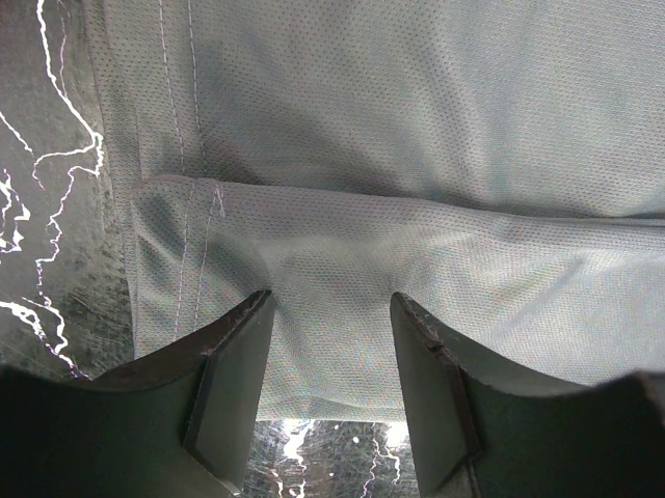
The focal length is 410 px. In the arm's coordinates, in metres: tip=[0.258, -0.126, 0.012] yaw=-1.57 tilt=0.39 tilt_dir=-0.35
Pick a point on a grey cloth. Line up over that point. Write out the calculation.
Grey cloth: pixel (493, 111)
Going straight down, the gripper lands at: (327, 299)
Gap right in the image: about 0.052 m
Gap up in the image: about 0.068 m
Image right, in the arm's axes = (cos(yaw), sin(yaw)) = (cos(-1.57), sin(-1.57)) = (0.001, -1.000)
Image up, in the arm's axes = (-sin(yaw), cos(yaw)) = (1.000, 0.001)
Move = gap right * image right + gap up * image up = 0.052 * (0.001, -1.000) + 0.068 * (1.000, 0.001) = (0.068, -0.052) m
New position = tip + move = (0.258, -0.126) + (0.068, -0.052) = (0.326, -0.178) m
Length of the move = sqrt(0.068^2 + (-0.052)^2) = 0.086 m
Lined up already (within 0.02 m)? 0.086 >= 0.02, so no
